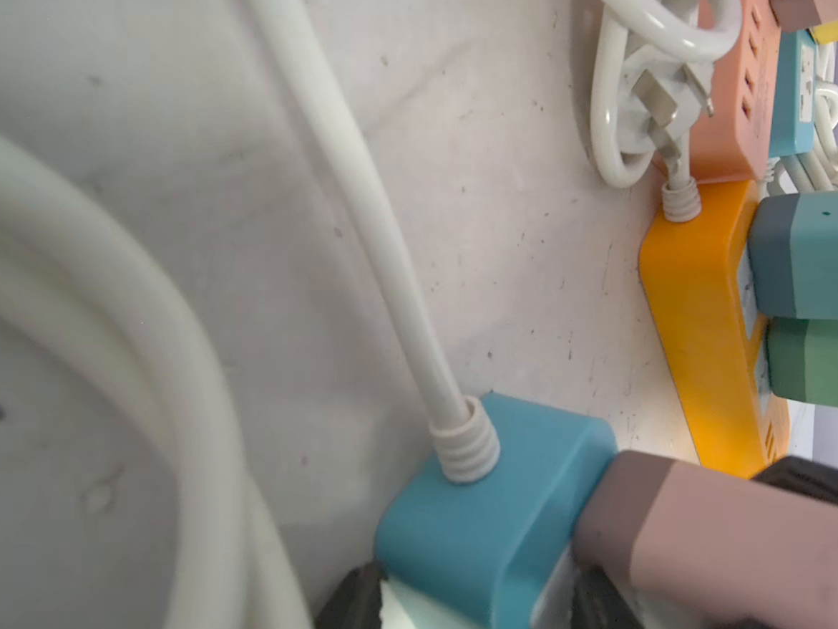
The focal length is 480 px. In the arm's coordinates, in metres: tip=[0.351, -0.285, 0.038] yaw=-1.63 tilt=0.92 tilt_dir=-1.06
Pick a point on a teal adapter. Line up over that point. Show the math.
Teal adapter: at (472, 543)
Spot straight below the gripper: (484, 596)
Error right in the picture ≈ -0.006 m
Error up in the picture ≈ 0.013 m
Picture right, in the arm's axes = (cos(yaw), sin(yaw)) = (cos(-1.63), sin(-1.63)) = (-0.059, -0.998)
Picture up, in the arm's axes = (-sin(yaw), cos(yaw)) = (0.998, -0.059)
Move = error right * picture right + error up * picture up = -0.006 * (-0.059, -0.998) + 0.013 * (0.998, -0.059) = (0.013, 0.005) m
Goal = tip + move = (0.351, -0.285) + (0.013, 0.005) = (0.364, -0.280) m
Distance to move = sqrt(0.013^2 + 0.005^2) = 0.014 m
Lined up before moving (within 0.02 m)? 0.014 < 0.02, so yes
